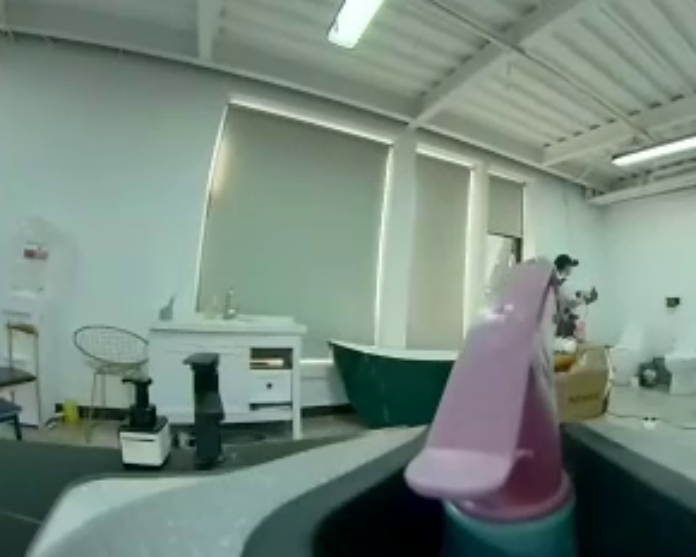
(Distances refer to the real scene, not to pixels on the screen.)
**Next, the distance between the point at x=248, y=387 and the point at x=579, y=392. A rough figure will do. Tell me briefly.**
I get 2.5m.

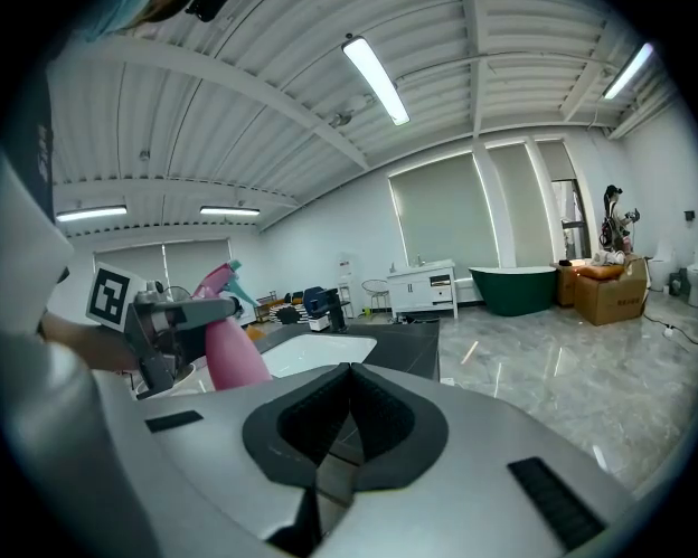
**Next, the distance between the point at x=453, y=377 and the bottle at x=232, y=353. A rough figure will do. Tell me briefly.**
I get 1.6m.

